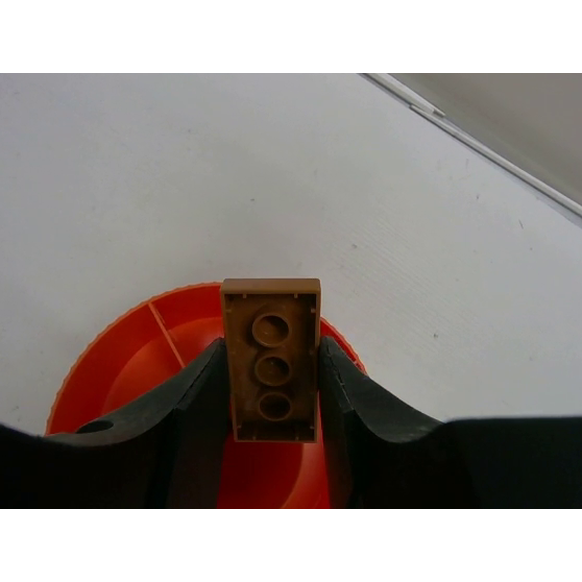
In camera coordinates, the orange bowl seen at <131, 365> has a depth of two hundred twenty-two millimetres.
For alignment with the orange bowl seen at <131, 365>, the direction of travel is left.
